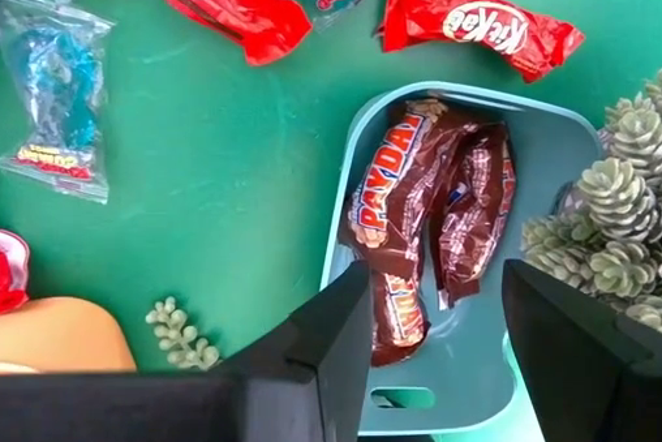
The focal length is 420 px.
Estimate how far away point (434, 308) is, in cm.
23.7
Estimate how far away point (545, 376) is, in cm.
8.1
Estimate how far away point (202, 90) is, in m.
0.178
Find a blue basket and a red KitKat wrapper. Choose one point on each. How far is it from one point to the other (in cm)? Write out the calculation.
Blue basket: at (458, 367), depth ≈ 23.1 cm
Red KitKat wrapper: at (438, 11), depth ≈ 16.9 cm
Offset across the image ≈ 16.6 cm
Depth offset = 23.1 - 16.9 = 6.2 cm
Total distance = sqrt(offset across the image^2 + depth offset^2) = sqrt(16.6^2 + 6.2^2) = 17.7 cm
